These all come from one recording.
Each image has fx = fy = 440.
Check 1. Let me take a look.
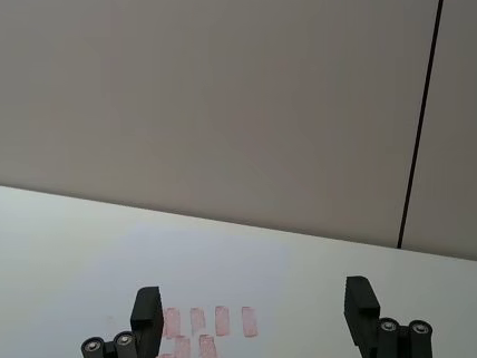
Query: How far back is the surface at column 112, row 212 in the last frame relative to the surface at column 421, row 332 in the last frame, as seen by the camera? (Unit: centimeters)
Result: 44.7
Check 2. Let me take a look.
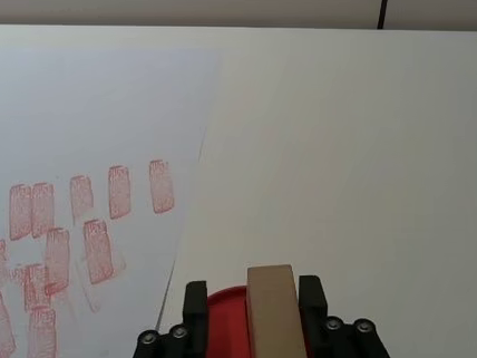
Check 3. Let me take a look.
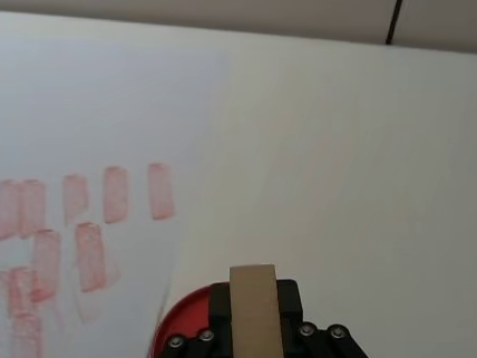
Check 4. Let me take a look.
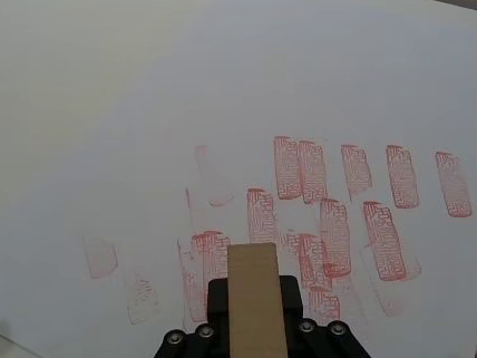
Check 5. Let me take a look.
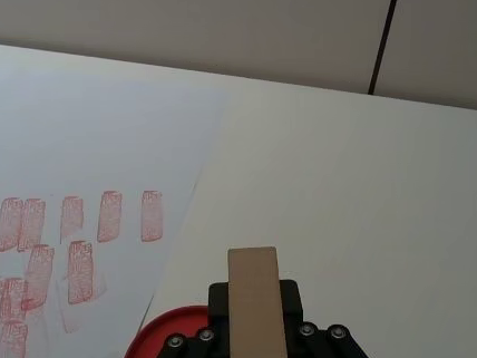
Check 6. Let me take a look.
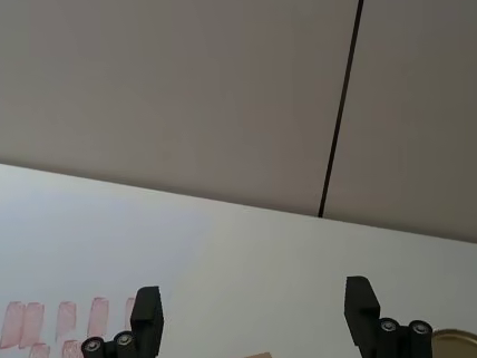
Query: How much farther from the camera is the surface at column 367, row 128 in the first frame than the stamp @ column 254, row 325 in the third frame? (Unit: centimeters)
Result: 31.8
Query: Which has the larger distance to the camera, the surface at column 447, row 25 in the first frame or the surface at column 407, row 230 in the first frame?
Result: surface at column 407, row 230 in the first frame
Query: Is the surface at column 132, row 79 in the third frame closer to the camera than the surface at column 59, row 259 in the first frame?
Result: yes
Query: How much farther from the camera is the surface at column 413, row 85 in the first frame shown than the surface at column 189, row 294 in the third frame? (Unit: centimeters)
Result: 24.7
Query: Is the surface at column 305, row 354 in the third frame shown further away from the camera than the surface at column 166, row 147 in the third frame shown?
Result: no
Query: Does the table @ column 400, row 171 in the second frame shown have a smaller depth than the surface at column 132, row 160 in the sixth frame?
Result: yes
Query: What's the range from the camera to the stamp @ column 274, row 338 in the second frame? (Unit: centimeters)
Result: 15.9
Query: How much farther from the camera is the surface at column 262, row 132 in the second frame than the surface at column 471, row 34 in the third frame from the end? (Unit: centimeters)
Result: 4.7
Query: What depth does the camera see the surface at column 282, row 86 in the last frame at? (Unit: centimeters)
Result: 38.6
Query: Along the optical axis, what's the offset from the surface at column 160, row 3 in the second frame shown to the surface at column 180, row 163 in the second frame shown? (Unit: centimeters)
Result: -8.5
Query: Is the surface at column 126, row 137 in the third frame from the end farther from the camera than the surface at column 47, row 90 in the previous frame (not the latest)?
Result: no
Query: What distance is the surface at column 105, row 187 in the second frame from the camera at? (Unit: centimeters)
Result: 26.5
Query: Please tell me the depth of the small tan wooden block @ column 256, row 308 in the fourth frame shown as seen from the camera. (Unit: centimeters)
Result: 15.3
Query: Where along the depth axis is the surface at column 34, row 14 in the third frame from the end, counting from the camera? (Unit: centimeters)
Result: 26.2
